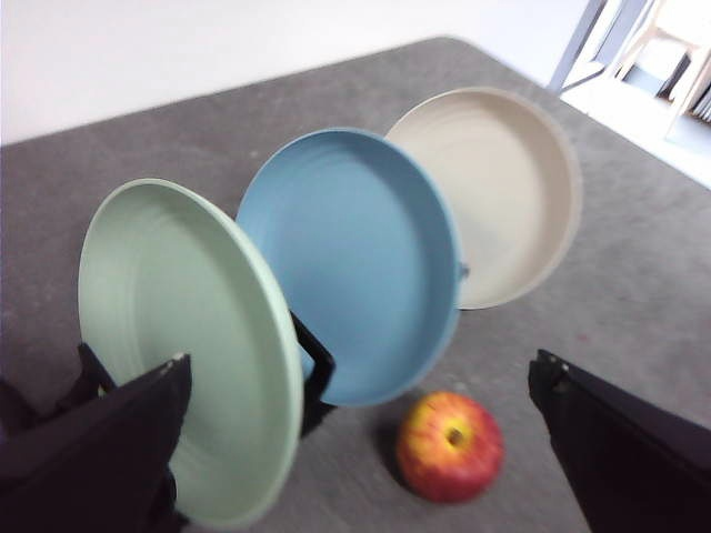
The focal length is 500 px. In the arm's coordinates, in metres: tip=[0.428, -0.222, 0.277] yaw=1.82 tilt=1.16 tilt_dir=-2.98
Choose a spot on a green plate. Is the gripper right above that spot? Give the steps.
Green plate: at (179, 332)
Going straight down, the gripper lands: below the picture
Gap right in the picture: about -0.091 m
Gap up in the picture: about 0.126 m
Picture right, in the arm's axes = (cos(yaw), sin(yaw)) = (cos(1.82), sin(1.82)) = (-0.247, 0.969)
Picture up, in the arm's axes = (-sin(yaw), cos(yaw)) = (-0.969, -0.247)
Move = gap right * picture right + gap up * picture up = -0.091 * (-0.247, 0.969) + 0.126 * (-0.969, -0.247) = (-0.100, -0.119) m
Goal = tip + move = (0.428, -0.222) + (-0.100, -0.119) = (0.328, -0.341) m
Distance to move = sqrt((-0.100)^2 + (-0.119)^2) = 0.155 m
Lined up (within 0.02 m)? 0.155 >= 0.02, so no
